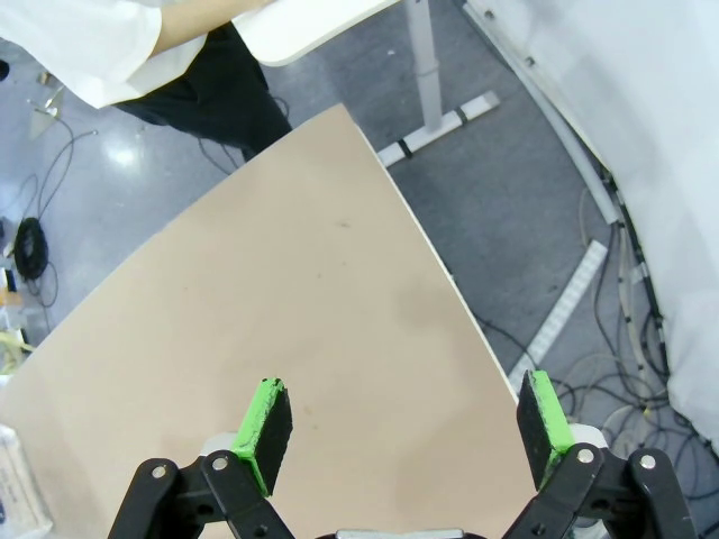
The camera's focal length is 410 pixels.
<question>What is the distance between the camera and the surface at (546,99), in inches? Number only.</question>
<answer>45.9</answer>
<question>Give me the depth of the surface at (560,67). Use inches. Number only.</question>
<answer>38.9</answer>
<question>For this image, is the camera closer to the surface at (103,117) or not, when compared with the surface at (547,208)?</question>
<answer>nope</answer>
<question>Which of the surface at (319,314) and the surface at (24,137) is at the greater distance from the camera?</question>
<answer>surface at (24,137)</answer>
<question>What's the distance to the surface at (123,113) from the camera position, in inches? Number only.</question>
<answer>61.2</answer>
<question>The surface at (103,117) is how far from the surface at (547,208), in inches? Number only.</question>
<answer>77.3</answer>
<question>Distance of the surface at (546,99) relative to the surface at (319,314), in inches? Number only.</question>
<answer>45.4</answer>
